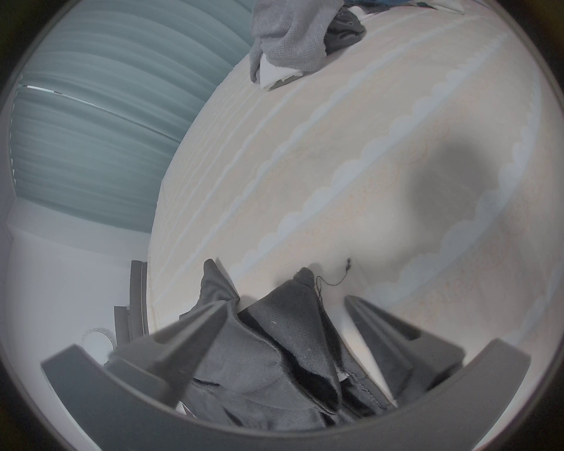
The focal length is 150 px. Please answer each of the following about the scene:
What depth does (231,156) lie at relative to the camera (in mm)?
230

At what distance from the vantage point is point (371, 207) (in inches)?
3.46

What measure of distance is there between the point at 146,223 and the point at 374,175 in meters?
2.62

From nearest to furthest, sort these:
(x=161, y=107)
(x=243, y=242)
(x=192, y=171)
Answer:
1. (x=243, y=242)
2. (x=192, y=171)
3. (x=161, y=107)

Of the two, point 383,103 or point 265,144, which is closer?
point 383,103

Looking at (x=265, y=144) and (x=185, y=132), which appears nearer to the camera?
(x=265, y=144)

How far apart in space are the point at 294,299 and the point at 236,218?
0.12m

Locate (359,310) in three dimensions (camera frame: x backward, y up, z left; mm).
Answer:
(-74, -48, -44)

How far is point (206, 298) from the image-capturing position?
179 millimetres

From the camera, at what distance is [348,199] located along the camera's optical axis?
99 mm

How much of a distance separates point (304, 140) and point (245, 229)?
11.0 centimetres

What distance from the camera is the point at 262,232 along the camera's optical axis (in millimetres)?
145

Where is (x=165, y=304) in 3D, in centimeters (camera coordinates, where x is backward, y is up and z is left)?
(-35.6, -23.5, 34.9)

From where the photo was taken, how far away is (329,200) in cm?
10.8

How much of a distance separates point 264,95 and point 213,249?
0.27m

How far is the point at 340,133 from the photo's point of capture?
0.11 meters

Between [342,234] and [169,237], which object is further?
[169,237]

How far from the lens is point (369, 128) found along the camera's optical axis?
0.314ft

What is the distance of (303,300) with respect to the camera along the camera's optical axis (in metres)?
0.09

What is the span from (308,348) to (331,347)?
0.050 ft

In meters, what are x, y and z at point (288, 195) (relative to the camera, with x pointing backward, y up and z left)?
(-0.133, 0.026, -0.006)

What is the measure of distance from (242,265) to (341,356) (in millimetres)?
119

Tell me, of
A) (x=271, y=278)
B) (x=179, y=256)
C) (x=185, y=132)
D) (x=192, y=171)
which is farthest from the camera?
(x=185, y=132)
